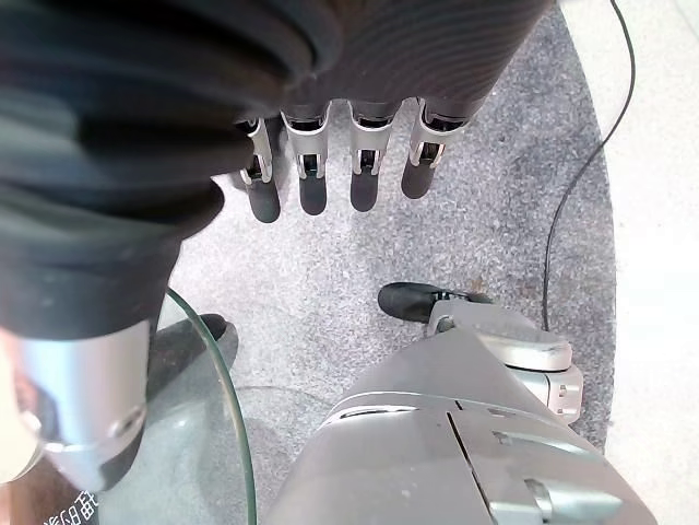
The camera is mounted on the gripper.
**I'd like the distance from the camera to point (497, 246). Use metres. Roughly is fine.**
0.61 metres

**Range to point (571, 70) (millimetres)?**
607 millimetres

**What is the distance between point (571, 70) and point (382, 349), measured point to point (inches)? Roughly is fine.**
24 inches

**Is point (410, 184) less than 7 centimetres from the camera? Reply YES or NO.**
NO

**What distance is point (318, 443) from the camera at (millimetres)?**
129 millimetres

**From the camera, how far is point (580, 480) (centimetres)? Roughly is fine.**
9 centimetres

